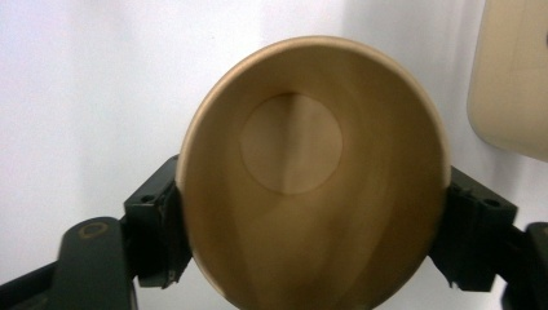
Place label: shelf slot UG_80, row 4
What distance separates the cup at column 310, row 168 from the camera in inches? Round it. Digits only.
6

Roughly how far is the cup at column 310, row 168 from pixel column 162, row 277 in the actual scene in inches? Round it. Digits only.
4

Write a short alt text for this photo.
Gripper holding a round container

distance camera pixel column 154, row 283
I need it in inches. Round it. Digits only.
3

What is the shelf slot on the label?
UG_80

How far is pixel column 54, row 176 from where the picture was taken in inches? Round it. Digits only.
6

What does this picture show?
A view from above of an empty brown cup held between black gripper fingers over a white surface, with part of a beige object at the right edge.

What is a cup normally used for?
Holding drinks

